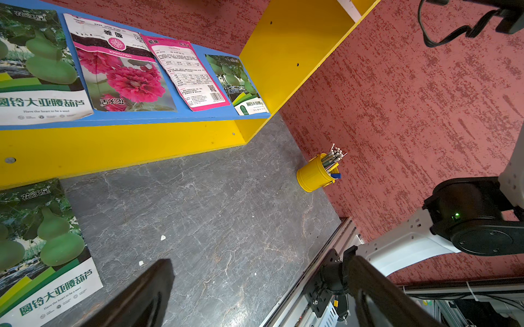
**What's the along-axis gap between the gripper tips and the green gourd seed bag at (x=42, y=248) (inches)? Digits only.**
4.5

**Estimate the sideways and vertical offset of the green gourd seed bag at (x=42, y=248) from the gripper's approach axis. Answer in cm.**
30.2 left, 12.7 down

